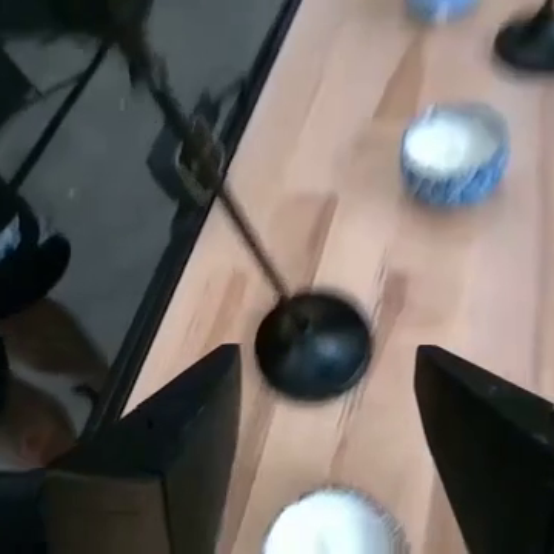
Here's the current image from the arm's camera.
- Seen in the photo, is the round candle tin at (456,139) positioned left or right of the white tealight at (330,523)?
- right
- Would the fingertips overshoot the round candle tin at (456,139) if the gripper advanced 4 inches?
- no
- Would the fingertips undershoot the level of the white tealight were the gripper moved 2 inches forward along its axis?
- yes
